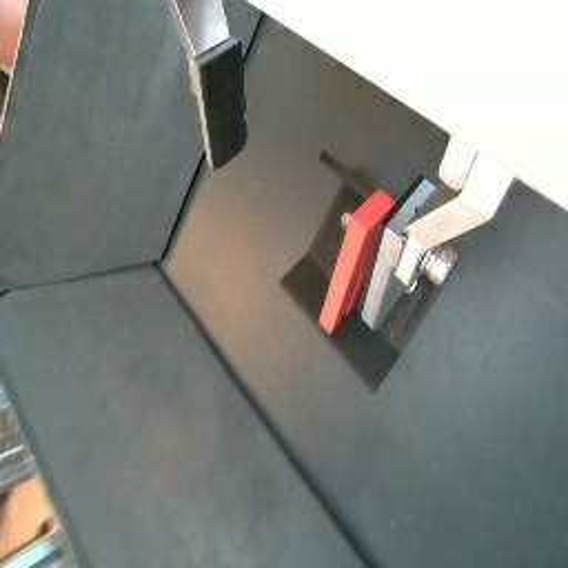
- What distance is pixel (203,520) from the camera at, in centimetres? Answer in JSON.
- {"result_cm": 35.4}
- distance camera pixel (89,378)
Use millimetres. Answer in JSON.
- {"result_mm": 412}
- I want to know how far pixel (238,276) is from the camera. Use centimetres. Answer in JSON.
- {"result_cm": 41.7}
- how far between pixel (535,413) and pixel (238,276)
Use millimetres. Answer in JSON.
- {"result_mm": 304}
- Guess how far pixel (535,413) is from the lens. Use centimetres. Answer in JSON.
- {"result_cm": 27.7}
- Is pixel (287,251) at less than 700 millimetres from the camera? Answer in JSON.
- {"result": true}
